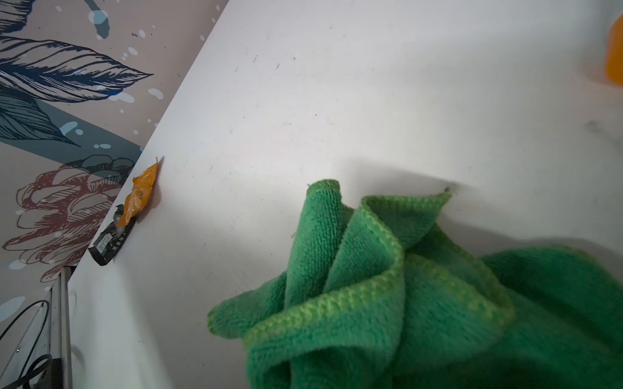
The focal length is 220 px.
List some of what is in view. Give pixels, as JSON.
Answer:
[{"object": "cloth", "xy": [404, 302]}]

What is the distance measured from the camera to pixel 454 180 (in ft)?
0.324

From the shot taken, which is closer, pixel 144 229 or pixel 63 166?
pixel 144 229

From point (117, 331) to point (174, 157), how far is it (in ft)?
0.656

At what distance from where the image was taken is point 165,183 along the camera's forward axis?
285 millimetres

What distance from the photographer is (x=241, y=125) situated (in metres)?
0.214

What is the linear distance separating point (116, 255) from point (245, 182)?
26.1cm

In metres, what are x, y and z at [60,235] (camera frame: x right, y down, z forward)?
(-0.531, 0.080, 0.460)

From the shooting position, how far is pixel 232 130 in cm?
22.2

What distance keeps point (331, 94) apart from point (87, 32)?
19.89 inches

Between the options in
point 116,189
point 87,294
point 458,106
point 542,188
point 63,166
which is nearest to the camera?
point 542,188

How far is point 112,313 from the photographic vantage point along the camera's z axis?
0.258m

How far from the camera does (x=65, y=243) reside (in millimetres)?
470

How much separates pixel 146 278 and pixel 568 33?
0.351 meters

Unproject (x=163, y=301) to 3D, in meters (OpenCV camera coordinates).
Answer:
(-0.139, 0.094, 0.204)

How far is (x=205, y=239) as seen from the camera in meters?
0.193

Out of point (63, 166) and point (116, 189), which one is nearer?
point (63, 166)

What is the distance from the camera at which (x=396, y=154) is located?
0.116m
